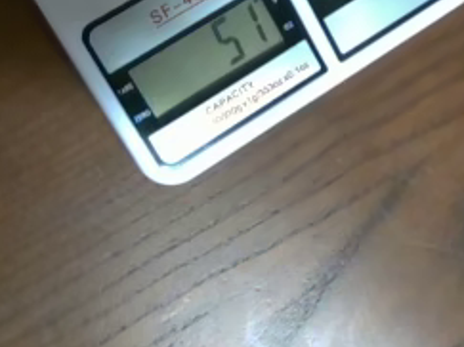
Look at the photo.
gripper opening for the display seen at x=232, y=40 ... 0.7 in.
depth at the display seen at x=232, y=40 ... 8.4 in.
